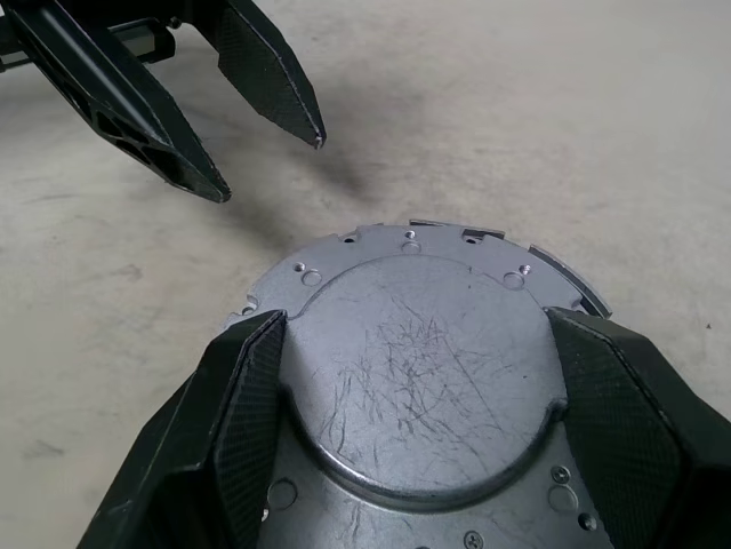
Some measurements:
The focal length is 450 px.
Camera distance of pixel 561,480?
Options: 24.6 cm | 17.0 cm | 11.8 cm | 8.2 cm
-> 8.2 cm
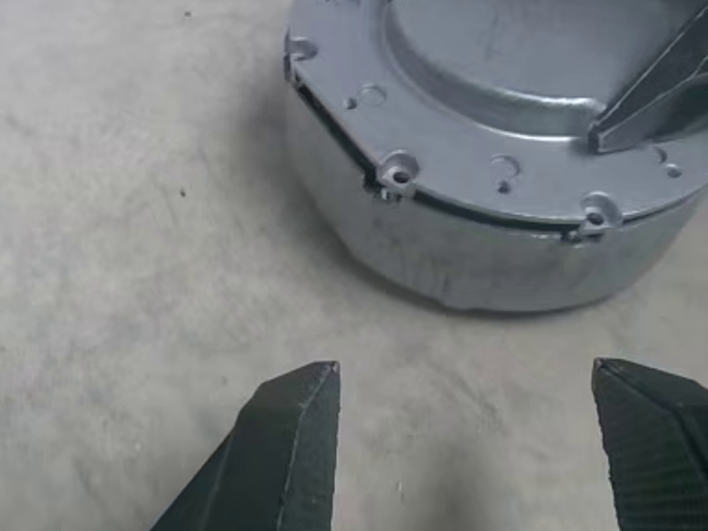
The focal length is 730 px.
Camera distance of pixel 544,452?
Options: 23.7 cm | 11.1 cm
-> 11.1 cm
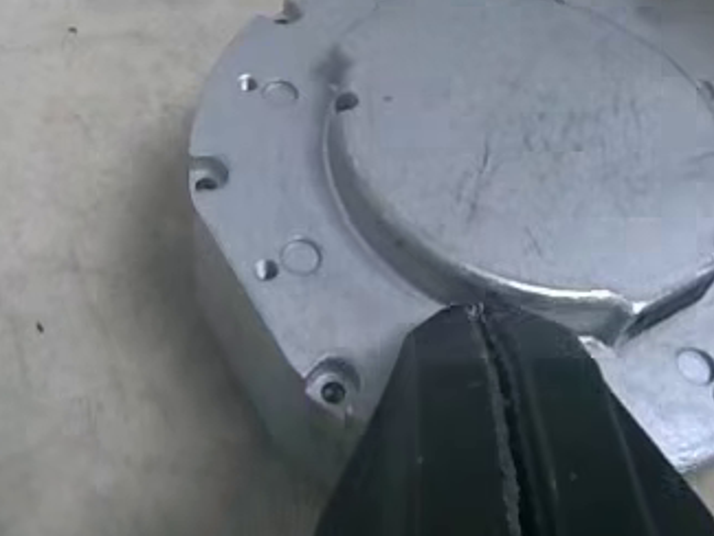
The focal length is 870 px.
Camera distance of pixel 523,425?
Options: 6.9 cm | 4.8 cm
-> 6.9 cm
